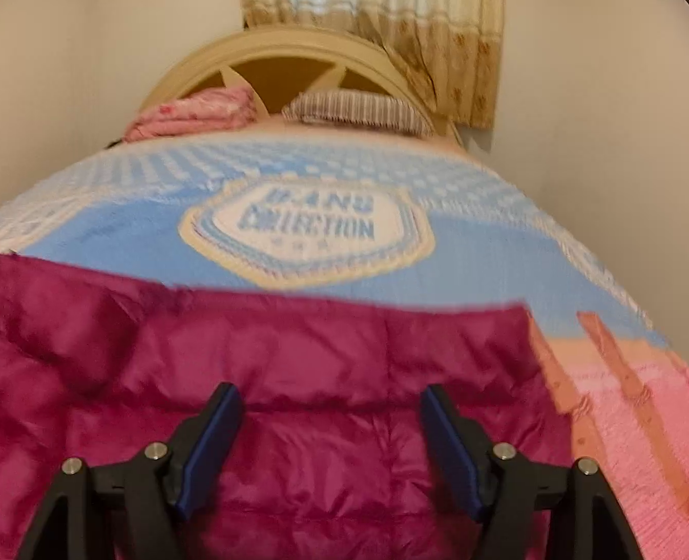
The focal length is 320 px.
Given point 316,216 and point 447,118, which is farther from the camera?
point 447,118

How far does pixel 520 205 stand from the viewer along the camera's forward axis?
0.626 metres

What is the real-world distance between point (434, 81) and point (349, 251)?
1.475 m

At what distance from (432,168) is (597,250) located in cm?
108.9

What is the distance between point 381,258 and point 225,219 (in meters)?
0.208

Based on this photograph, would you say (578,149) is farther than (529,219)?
Yes

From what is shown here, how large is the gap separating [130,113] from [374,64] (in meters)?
1.455

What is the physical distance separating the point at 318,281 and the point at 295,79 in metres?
1.508

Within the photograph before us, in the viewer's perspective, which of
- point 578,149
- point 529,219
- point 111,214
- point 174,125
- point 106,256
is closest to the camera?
point 106,256

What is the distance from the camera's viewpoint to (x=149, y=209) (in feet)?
1.333

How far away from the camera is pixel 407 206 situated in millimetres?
486

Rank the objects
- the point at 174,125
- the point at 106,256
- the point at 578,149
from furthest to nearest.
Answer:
the point at 578,149 → the point at 174,125 → the point at 106,256

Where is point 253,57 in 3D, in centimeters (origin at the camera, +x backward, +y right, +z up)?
(-128.9, -44.8, 117.3)

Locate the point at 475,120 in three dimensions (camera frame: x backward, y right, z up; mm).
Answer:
(-1456, 712, 877)

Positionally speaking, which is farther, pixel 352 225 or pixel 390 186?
pixel 390 186

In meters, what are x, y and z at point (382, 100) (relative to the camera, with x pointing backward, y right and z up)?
(-1.222, 0.173, 0.795)

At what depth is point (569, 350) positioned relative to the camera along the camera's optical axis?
24.9 centimetres

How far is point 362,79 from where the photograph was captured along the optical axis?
1367 mm

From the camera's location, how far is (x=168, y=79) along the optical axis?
1309 mm

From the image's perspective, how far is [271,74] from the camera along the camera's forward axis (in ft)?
4.426

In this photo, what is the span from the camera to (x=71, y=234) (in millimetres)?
334

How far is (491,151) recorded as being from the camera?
1601 mm

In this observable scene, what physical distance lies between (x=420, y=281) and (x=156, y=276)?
10.60 inches
